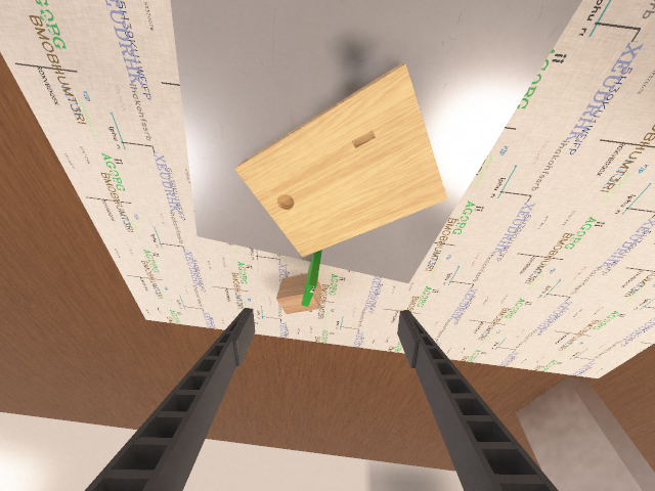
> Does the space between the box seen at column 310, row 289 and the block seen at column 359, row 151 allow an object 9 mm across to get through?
no
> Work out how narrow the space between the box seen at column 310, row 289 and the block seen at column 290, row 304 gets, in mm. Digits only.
7
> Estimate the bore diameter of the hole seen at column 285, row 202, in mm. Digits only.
23
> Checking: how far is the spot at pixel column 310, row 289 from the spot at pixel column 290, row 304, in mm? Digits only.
94
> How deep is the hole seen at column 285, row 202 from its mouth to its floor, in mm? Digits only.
13
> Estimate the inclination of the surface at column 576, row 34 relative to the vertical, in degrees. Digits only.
90
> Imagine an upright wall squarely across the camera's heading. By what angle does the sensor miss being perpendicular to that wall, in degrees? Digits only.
37
